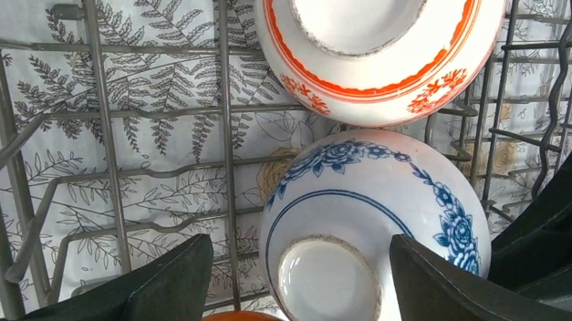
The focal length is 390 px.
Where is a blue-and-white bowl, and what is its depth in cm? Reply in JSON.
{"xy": [369, 188], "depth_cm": 16.0}
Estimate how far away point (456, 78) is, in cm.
15.7
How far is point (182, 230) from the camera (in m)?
0.215
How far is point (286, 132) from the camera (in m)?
0.226
